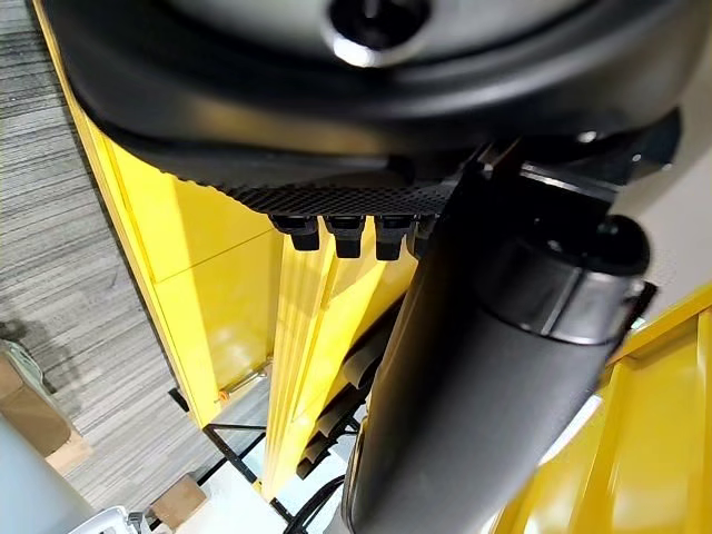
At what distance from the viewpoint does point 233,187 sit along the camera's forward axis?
0.231 ft

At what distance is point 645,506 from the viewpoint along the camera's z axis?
1.283 feet

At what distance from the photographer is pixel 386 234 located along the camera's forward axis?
0.154 meters

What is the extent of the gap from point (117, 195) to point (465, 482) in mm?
624

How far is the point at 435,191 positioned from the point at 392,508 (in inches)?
3.05

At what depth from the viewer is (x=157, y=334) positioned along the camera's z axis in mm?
1045

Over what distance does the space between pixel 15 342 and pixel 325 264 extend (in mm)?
883

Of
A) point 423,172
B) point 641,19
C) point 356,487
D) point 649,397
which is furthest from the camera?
point 649,397

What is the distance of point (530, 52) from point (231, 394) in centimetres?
135.3

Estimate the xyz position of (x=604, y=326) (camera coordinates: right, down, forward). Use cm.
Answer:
(3.4, 0.7, 5.1)

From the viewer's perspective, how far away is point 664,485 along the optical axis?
38.8 cm

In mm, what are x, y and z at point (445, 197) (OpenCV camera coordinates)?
(19, -21, 88)

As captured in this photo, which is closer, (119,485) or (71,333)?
(71,333)

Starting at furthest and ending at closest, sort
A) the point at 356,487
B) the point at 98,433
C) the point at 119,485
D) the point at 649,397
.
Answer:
the point at 119,485 > the point at 98,433 > the point at 649,397 > the point at 356,487

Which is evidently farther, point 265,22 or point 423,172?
point 423,172

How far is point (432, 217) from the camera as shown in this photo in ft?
0.452

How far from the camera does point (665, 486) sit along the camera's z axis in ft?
1.266

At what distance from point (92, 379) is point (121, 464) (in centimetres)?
60.9

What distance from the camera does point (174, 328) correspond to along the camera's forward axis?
79.7 cm

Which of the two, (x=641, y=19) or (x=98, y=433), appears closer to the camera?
(x=641, y=19)

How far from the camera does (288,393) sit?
0.475 metres

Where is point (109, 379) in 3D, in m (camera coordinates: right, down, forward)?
(-0.787, 0.302, 0.998)

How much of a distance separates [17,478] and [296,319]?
0.552m
